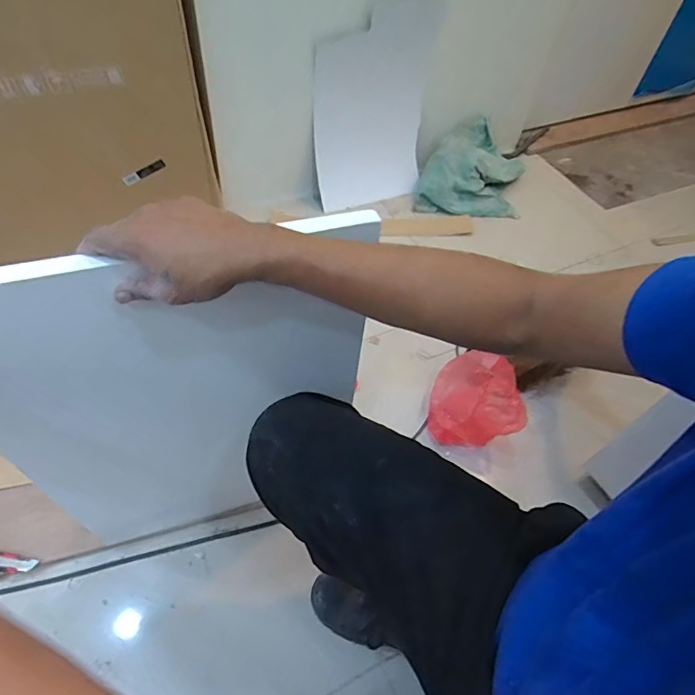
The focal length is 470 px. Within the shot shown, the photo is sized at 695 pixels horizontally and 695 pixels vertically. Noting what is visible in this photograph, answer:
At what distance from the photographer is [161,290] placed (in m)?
0.378

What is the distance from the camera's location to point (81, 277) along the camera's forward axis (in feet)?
1.277

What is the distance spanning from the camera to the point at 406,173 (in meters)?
1.517

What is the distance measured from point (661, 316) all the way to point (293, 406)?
14.37 inches

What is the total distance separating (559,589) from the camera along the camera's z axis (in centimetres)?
34.0

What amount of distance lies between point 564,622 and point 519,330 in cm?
21.0

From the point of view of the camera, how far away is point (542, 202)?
153.9cm

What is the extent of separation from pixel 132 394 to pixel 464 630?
432mm

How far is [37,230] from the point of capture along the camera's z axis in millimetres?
1144

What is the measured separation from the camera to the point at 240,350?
1.774ft

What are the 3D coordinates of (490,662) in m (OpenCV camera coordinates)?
(0.122, 0.269, 0.409)

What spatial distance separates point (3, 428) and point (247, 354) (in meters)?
0.262

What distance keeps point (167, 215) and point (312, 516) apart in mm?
332

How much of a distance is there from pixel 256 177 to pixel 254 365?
1028mm

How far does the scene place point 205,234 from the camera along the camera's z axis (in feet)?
1.196

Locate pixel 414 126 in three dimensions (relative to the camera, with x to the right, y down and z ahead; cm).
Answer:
(19.3, -64.1, 136.5)

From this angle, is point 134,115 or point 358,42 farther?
point 358,42

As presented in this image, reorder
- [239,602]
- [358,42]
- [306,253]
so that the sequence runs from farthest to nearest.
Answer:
[358,42]
[239,602]
[306,253]

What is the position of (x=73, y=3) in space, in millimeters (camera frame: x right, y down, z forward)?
(-502, -628, 844)

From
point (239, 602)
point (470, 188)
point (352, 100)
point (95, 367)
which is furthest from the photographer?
point (470, 188)

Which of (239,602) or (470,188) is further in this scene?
(470,188)

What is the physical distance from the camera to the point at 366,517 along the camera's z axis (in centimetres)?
48.9

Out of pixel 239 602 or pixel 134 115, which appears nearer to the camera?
pixel 239 602
